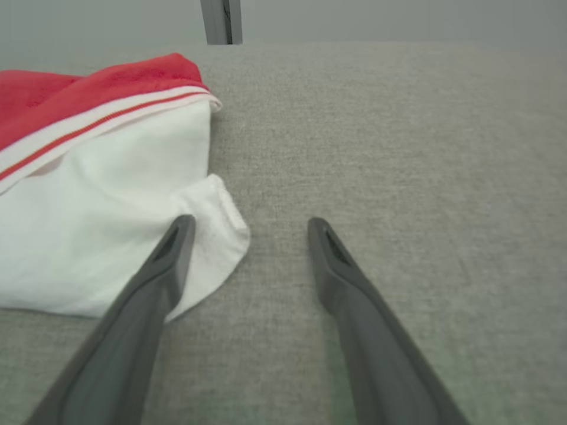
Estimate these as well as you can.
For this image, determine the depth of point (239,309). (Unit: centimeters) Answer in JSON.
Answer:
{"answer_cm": 9.0}
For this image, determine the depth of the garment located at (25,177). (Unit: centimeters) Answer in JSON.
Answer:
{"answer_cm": 10.3}
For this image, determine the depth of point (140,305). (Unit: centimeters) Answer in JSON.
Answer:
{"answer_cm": 6.8}
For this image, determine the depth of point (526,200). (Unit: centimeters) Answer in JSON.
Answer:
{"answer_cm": 12.6}
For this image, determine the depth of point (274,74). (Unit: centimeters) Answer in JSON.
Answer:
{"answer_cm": 19.2}
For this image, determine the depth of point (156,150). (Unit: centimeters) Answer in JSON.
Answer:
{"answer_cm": 11.0}
